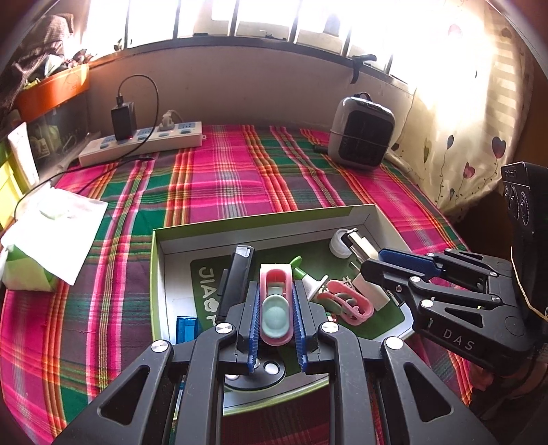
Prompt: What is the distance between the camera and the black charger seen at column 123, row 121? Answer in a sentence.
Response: The camera sees the black charger seen at column 123, row 121 at a depth of 26.8 cm.

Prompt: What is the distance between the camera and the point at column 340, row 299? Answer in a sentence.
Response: The camera sees the point at column 340, row 299 at a depth of 16.3 cm.

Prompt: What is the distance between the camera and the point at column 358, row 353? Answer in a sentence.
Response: The camera sees the point at column 358, row 353 at a depth of 6.1 cm.

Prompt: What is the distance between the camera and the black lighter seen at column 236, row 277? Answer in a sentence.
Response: The camera sees the black lighter seen at column 236, row 277 at a depth of 15.3 cm.

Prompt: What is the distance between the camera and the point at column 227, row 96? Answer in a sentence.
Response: The camera sees the point at column 227, row 96 at a depth of 42.4 cm.

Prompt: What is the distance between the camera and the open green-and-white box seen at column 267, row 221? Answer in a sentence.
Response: The camera sees the open green-and-white box seen at column 267, row 221 at a depth of 19.8 cm.

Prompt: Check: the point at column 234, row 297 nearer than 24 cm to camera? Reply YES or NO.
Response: YES

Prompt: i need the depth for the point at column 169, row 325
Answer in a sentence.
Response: From where the picture was taken, the point at column 169, row 325 is about 14.1 cm away.

